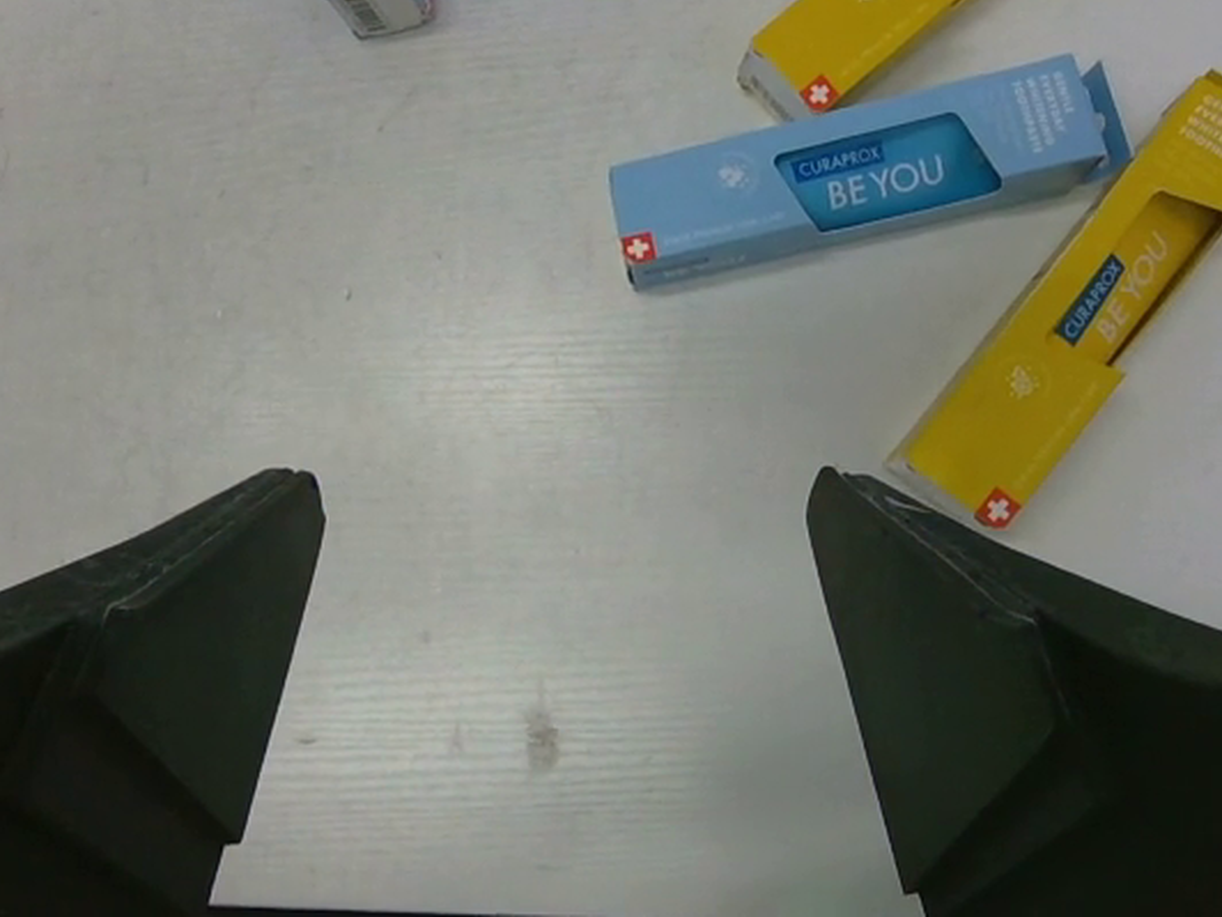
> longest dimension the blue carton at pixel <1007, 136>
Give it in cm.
17.0 cm
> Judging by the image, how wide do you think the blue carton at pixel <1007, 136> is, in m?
0.044 m
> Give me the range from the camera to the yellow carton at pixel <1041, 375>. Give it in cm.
27.5 cm
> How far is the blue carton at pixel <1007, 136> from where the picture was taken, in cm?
29.1 cm
